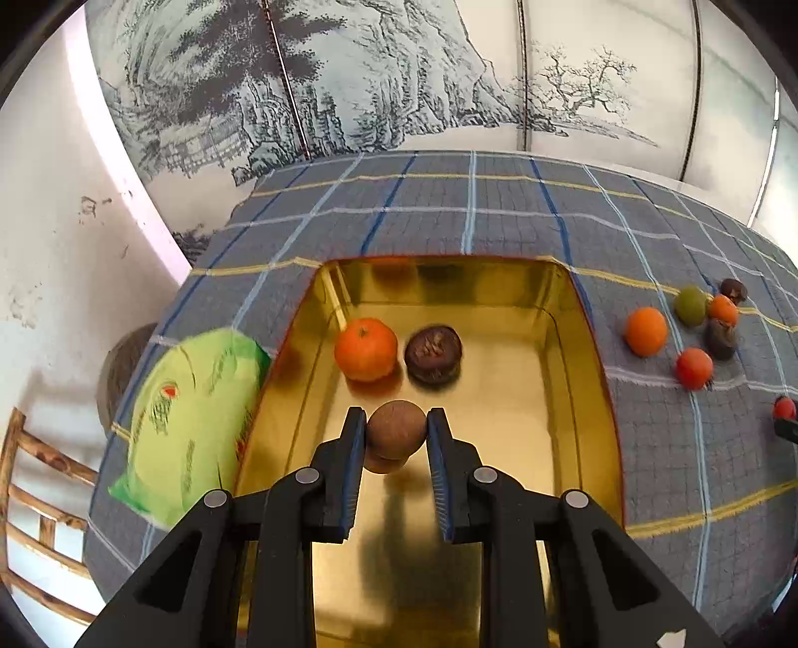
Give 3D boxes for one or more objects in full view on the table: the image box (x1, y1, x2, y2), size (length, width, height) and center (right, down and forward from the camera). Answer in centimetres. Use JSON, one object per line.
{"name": "orange fruit", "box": [334, 318, 398, 382], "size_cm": [3.6, 3.3, 3.5], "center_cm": [-1.8, 2.3, 19.2]}

